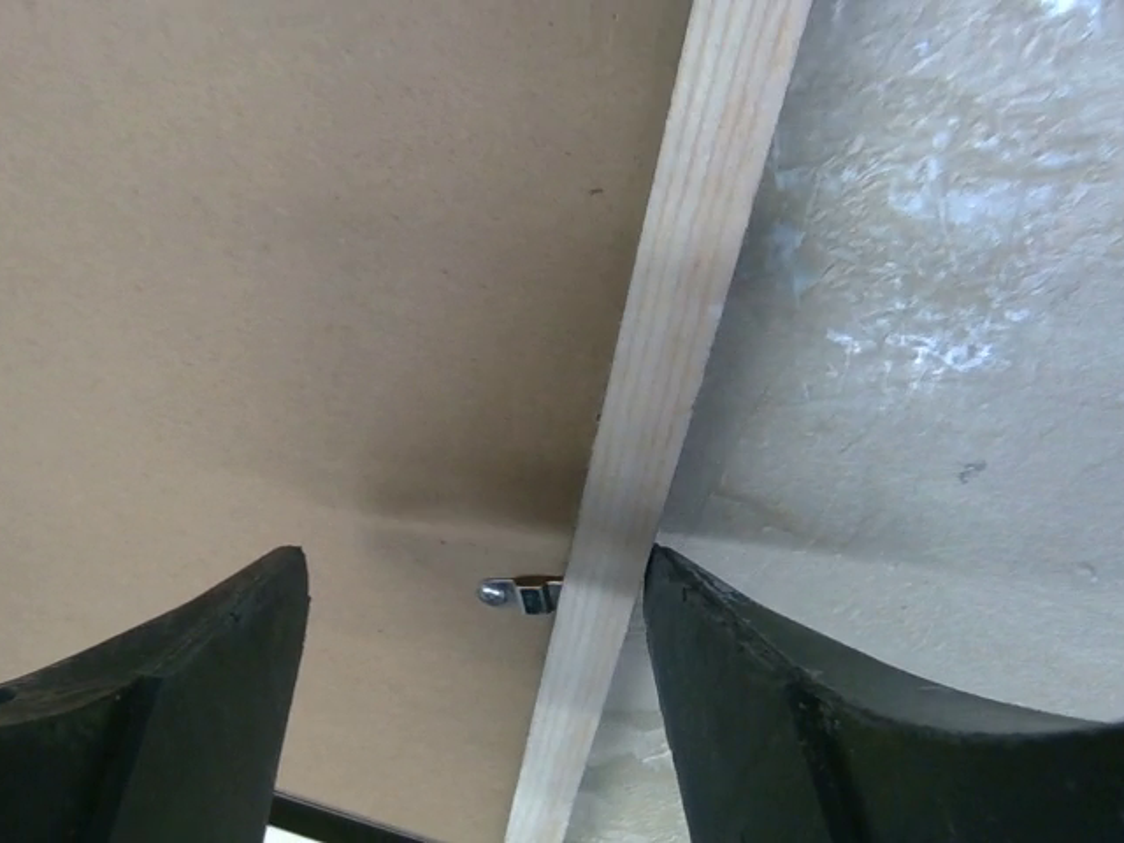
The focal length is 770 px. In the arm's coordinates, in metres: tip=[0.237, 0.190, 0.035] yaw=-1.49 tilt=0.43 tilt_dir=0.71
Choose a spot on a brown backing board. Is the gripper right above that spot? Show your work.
Brown backing board: at (181, 255)
Spot straight below the gripper: (499, 509)
Offset right in the picture ≈ -0.066 m
Offset up in the picture ≈ 0.052 m
Picture right, in the arm's axes = (cos(yaw), sin(yaw)) = (cos(-1.49), sin(-1.49)) = (0.081, -0.997)
Picture up, in the arm's axes = (-sin(yaw), cos(yaw)) = (0.997, 0.081)
Move = offset right × picture right + offset up × picture up = -0.066 × (0.081, -0.997) + 0.052 × (0.997, 0.081) = (0.046, 0.070) m
Goal = tip + move = (0.237, 0.190) + (0.046, 0.070) = (0.283, 0.260) m
Distance to move = √(0.046² + 0.070²) = 0.084 m
Lined up (within 0.02 m)? 0.084 ≥ 0.02, so no
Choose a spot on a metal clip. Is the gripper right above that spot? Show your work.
Metal clip: at (533, 592)
Spot straight below the gripper: (499, 509)
Offset right in the picture ≈ 0.008 m
Offset up in the picture ≈ -0.020 m
Picture right, in the arm's axes = (cos(yaw), sin(yaw)) = (cos(-1.49), sin(-1.49)) = (0.081, -0.997)
Picture up, in the arm's axes = (-sin(yaw), cos(yaw)) = (0.997, 0.081)
Move = offset right × picture right + offset up × picture up = 0.008 × (0.081, -0.997) + (-0.020) × (0.997, 0.081) = (-0.019, -0.010) m
Goal = tip + move = (0.237, 0.190) + (-0.019, -0.010) = (0.218, 0.180) m
Distance to move = √((-0.019)² + (-0.010)²) = 0.021 m
Lined up (within 0.02 m)? 0.021 ≥ 0.02, so no
